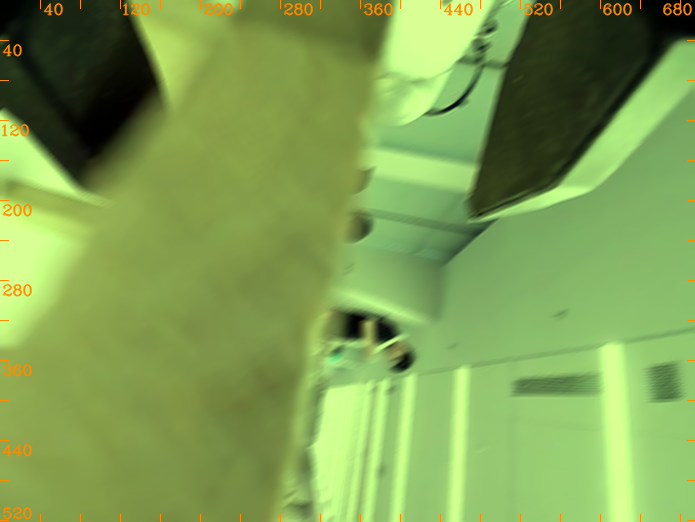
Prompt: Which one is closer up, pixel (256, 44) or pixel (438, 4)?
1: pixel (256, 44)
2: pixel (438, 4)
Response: 1

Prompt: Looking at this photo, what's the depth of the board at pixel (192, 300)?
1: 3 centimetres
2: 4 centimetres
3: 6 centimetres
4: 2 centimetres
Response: 3

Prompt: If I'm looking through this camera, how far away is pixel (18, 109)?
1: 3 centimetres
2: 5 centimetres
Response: 2

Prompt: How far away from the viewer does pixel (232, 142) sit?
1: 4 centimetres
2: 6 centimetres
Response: 2

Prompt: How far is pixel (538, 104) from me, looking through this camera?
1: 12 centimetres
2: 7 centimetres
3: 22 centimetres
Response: 2

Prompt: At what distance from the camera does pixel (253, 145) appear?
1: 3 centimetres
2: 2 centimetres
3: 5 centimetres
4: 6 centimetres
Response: 4

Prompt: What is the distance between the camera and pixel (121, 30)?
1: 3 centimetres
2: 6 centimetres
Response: 2

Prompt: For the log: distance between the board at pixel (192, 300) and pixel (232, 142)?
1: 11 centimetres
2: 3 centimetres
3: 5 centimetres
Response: 2

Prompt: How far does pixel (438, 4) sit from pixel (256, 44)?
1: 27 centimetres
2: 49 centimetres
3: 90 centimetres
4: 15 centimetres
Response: 1

